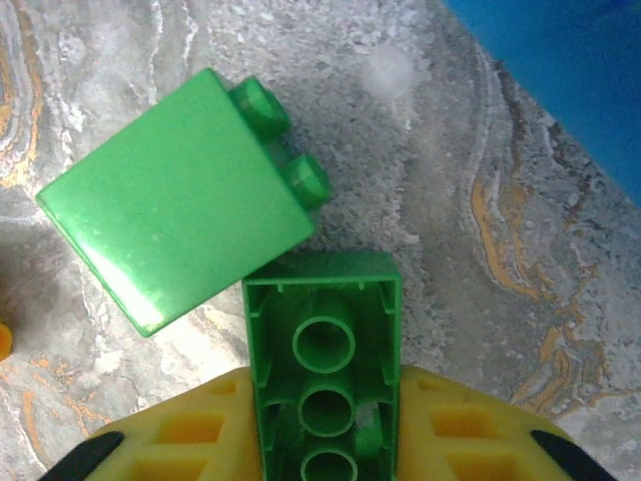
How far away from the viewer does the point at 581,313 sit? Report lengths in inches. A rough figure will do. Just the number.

4

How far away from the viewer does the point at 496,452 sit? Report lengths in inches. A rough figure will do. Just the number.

2

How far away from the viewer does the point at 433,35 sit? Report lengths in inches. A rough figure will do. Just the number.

3

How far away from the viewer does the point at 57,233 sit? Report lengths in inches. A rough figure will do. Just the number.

4

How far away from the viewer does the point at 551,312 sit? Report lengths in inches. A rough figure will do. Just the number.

4

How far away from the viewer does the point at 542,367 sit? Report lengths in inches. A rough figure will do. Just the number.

4

